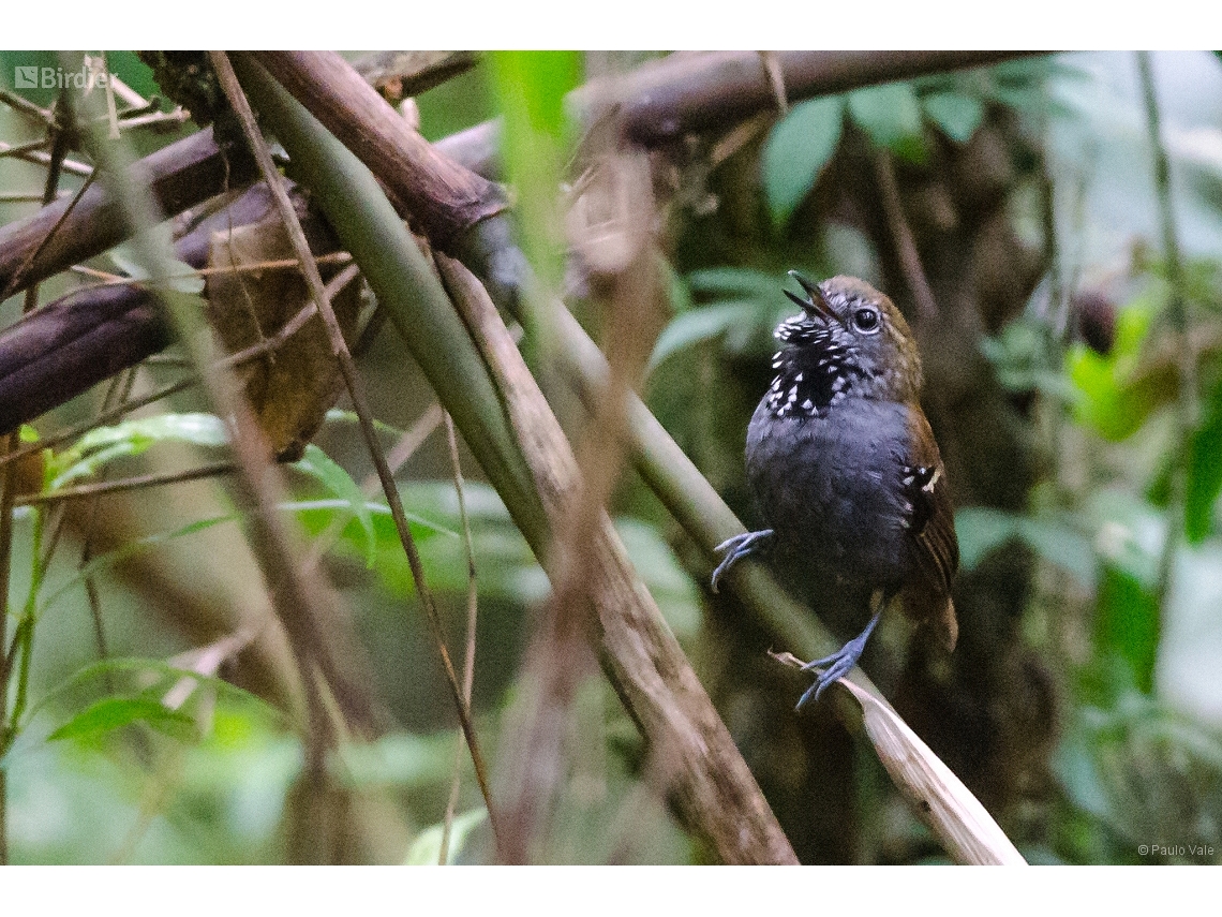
Side to side, the width of the small bird at (848, 472) is about 1.8 inches.
Along its longest axis, the small bird at (848, 472) measures 3.7 inches.
Of the small bird at (848, 472) and the thin twig at (356, 400), nearest the camera position is the thin twig.
The green leaf at (164, 680) appears at a camera distance of 15.5 inches.
